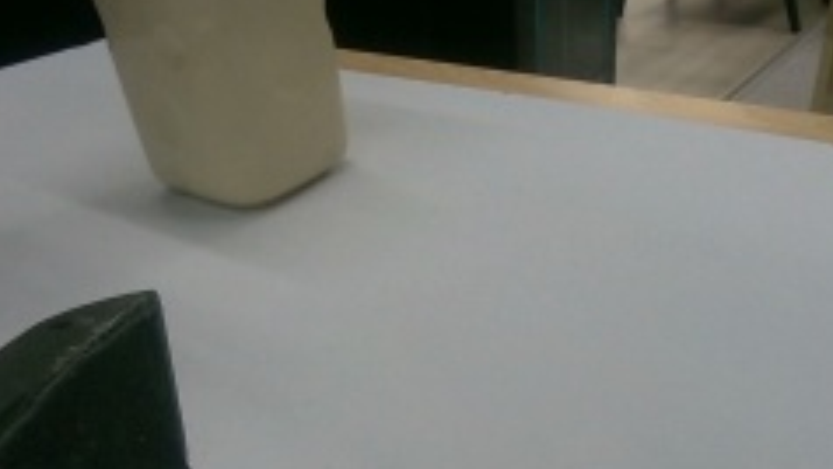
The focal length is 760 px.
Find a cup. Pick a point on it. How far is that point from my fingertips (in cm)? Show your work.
Where the fingertips would meet: at (562, 380), depth ≈ 11.2 cm
Cup: at (225, 64), depth ≈ 31.8 cm
Forward = object depth - fingertip depth = 31.8 - 11.2 = 20.6 cm
Right of the fingertips ≈ -12.5 cm
Down from the fingertips ≈ -12.0 cm
Straight-line distance = √(forward² + right² + down²) = √(20.6² + (-12.5)² + (-12.0)²) = 26.9 cm
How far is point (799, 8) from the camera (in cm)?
331.1
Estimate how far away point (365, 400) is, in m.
0.244
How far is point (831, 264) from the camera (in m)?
0.294
